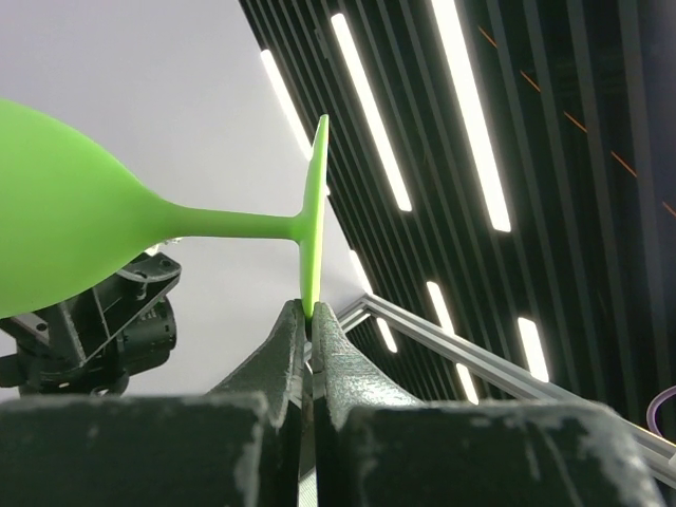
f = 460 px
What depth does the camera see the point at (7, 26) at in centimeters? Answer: 59.1
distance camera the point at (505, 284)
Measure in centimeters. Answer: 247.4
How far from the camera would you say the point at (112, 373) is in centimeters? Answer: 38.2
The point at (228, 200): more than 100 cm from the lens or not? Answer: no
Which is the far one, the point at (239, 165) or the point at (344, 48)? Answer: point at (344, 48)
